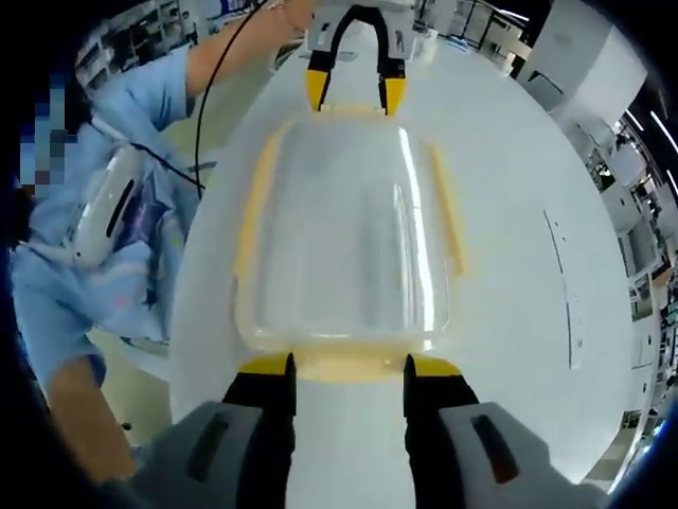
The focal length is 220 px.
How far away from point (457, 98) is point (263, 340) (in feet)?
2.053

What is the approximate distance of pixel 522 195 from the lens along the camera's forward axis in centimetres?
29.5

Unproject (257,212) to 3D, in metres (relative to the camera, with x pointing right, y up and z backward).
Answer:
(-0.099, 0.048, -0.218)

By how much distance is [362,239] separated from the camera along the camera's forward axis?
8.21 inches

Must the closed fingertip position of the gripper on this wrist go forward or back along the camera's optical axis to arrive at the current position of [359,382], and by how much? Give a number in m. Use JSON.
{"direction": "forward", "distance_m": 0.049}

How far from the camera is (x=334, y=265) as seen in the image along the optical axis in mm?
198

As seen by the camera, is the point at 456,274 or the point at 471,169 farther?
the point at 471,169

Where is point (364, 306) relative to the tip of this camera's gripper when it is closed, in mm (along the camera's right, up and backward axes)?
(0, 14, -57)

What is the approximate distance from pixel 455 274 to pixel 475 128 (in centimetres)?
34.2

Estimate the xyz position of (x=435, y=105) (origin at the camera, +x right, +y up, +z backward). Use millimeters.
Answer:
(177, 322, -365)

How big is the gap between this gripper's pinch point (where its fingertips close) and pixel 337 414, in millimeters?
95

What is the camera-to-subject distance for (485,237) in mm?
250

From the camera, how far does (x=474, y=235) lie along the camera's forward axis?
248 mm

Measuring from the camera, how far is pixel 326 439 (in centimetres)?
15.4

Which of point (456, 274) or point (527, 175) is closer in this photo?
point (456, 274)

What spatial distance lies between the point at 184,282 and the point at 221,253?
55mm

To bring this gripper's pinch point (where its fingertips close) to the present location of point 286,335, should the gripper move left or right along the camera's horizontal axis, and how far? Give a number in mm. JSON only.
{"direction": "left", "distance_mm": 65}

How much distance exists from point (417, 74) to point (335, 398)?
70.5 cm

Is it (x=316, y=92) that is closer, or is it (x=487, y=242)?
(x=316, y=92)

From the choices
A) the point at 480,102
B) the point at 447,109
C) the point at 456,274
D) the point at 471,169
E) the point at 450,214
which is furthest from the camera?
the point at 480,102

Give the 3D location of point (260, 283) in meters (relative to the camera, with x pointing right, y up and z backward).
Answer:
(-0.082, -0.023, -0.188)

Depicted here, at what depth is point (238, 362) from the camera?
17.2cm

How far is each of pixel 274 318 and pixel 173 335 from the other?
12.7cm

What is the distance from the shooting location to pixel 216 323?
18.1cm

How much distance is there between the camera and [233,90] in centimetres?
134.9

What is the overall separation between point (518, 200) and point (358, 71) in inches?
17.77

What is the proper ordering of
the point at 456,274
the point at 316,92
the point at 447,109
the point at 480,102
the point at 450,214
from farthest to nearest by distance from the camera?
1. the point at 480,102
2. the point at 447,109
3. the point at 450,214
4. the point at 456,274
5. the point at 316,92
